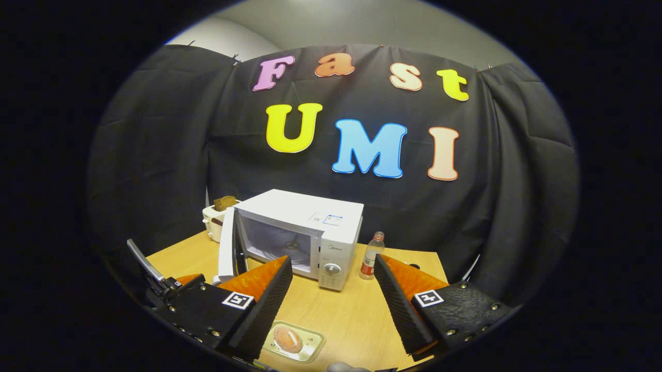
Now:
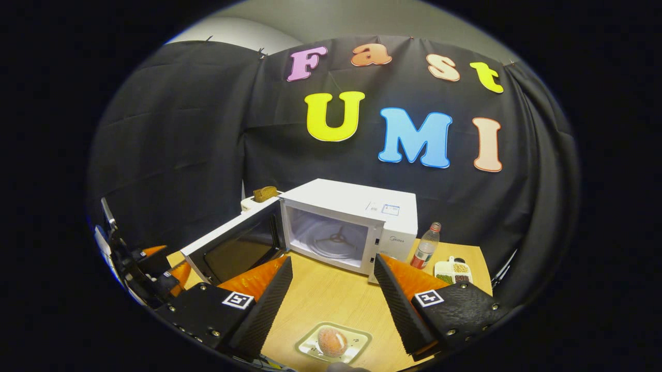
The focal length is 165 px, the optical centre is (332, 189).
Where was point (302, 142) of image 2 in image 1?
[263, 152]
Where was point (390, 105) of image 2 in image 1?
[346, 116]
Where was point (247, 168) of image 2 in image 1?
[211, 177]
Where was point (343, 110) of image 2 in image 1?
[301, 122]
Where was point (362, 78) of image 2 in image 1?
[323, 89]
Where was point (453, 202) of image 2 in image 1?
[406, 210]
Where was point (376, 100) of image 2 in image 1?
[333, 111]
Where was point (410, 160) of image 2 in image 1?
[363, 171]
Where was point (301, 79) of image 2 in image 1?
[265, 89]
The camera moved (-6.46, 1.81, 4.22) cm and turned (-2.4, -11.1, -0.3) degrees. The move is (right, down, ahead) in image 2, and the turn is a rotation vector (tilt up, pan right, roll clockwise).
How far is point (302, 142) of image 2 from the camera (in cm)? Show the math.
Same point in image 1: (263, 152)
Lens distortion: too large to triangulate
Depth by eye ≈ 87.3 cm
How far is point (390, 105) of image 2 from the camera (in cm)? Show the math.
Same point in image 1: (346, 116)
Lens distortion: too large to triangulate
Depth by eye ≈ 65.5 cm
